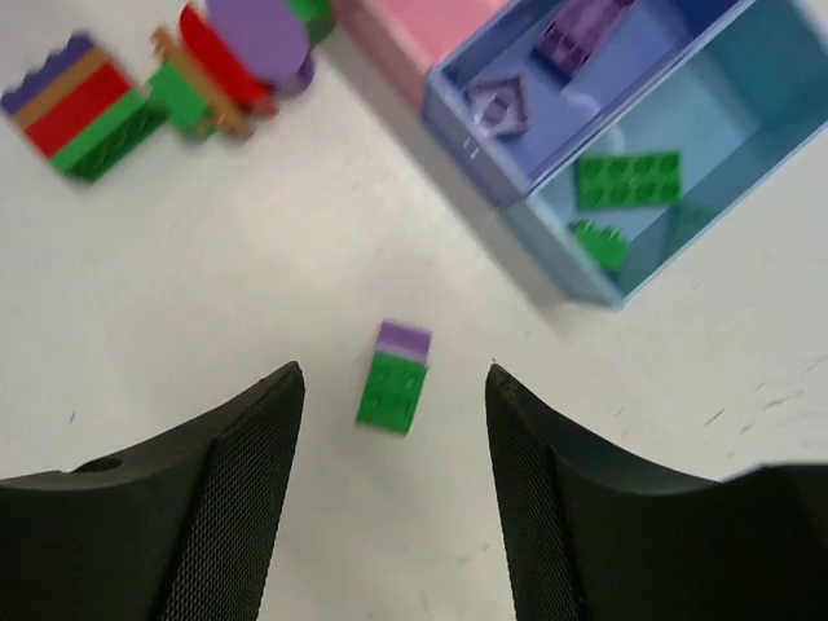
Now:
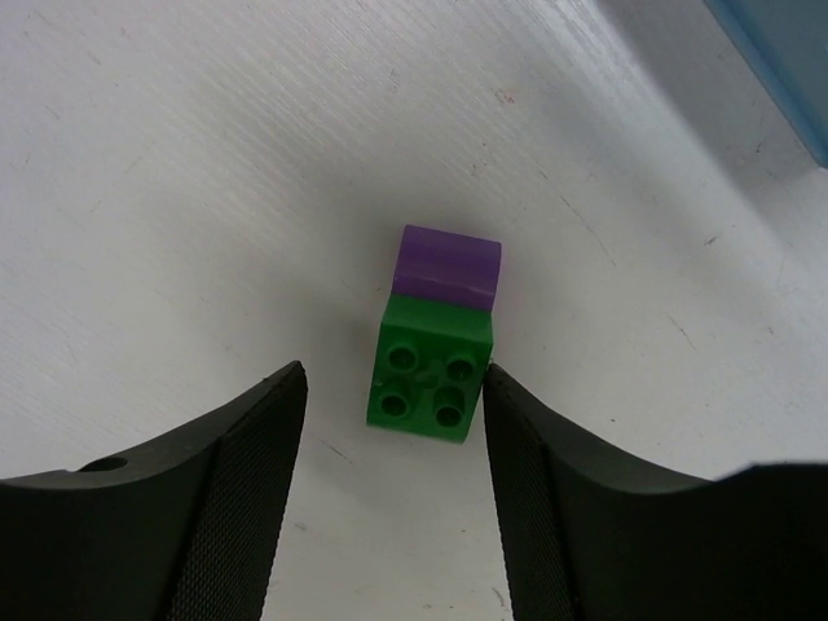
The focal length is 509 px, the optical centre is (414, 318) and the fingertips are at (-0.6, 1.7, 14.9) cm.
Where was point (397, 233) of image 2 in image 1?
[375, 323]
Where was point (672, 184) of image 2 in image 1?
[506, 305]
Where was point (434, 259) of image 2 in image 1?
[398, 331]
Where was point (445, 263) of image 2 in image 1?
[404, 333]
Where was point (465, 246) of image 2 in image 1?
[414, 329]
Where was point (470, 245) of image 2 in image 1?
[417, 329]
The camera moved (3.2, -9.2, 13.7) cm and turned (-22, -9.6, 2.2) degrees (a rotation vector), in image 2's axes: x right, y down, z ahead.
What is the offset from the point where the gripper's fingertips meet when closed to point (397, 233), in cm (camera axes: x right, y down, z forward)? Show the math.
In image 1: (375, 323)
Lens distortion: small
Without the rotation = (375, 323) rotated by (22, 9.6, -2.2) degrees = (458, 118)
Parallax in y = 118 - 233 = -115 px
Pixels from centre = 118 - 318 = -200 px
Depth = (focal length * move down - pixels from centre * move ahead) / parallax = (509 * (-9.2) - (-200) * 13.7) / (-115) = (-4682.8 - (-2740)) / (-115) = -1942.8 / (-115) = 16.9 cm
Right of the camera = (x - centre x) * depth / focal length = (397 - 414) * 16.9 / 509 = -0.6 cm
Down from the camera = (y - centre y) * depth / focal length = (233 - 318) * 16.9 / 509 = -2.8 cm
Offset = (right, down, depth) - fingertips = (-0.6, -2.8, 16.9) - (-0.6, 1.7, 14.9) = (0.0, -4.5, 2.0) cm
Between the fingers? no
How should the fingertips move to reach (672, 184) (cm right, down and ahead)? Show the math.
In image 1: (506, 305)
Lens distortion: small
Without the rotation = (506, 305) rotated by (22, 9.6, -2.2) degrees = (607, 85)
Parallax in y = 85 - 184 = -99 px
Pixels from centre = 85 - 318 = -233 px
Depth = (focal length * move down - pixels from centre * move ahead) / parallax = (509 * (-9.2) - (-233) * 13.7) / (-99) = (-4682.8 - (-3192.1)) / (-99) = -1490.7 / (-99) = 15.1 cm
Right of the camera = (x - centre x) * depth / focal length = (672 - 414) * 15.1 / 509 = 7.7 cm
Down from the camera = (y - centre y) * depth / focal length = (184 - 318) * 15.1 / 509 = -4.0 cm
Offset = (right, down, depth) - fingertips = (7.7, -4.0, 15.1) - (-0.6, 1.7, 14.9) = (8.3, -5.7, 0.2) cm
Between the fingers? no
